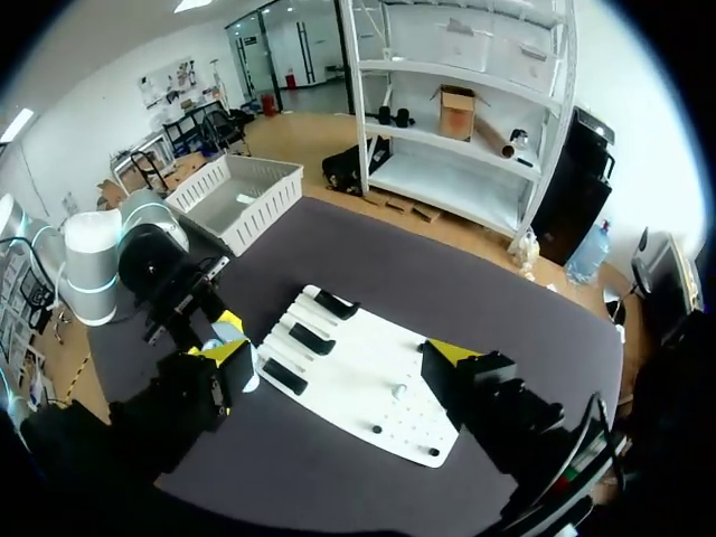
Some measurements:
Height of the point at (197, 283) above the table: 6 in
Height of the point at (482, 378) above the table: 9 in
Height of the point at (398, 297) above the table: 0 in
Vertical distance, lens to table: 12 in
